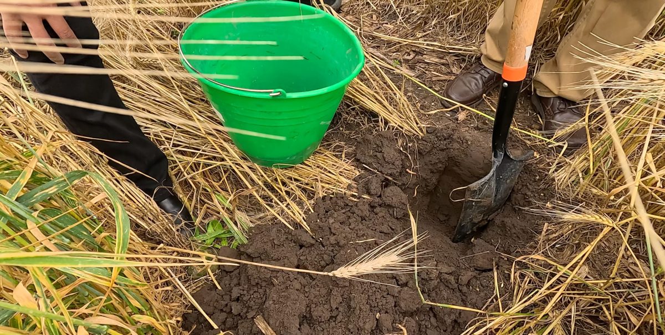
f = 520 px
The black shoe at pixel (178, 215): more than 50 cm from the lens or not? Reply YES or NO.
YES

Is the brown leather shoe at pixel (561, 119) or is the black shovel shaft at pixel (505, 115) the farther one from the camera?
The brown leather shoe, by depth.

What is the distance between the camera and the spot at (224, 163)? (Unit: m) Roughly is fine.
Somewhere near 1.16 m.

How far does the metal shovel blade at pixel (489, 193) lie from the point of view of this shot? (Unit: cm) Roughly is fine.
Around 106 cm.

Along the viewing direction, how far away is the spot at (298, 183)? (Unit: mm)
Somewhere near 1167 mm.

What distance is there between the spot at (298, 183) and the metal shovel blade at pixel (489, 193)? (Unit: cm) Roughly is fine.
Around 41 cm.

